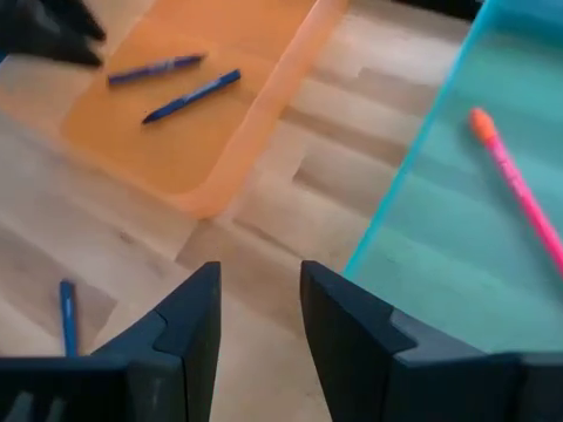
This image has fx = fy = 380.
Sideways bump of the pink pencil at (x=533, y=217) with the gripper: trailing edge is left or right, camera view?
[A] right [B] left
B
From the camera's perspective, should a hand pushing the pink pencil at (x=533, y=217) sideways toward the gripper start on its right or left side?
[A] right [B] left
A
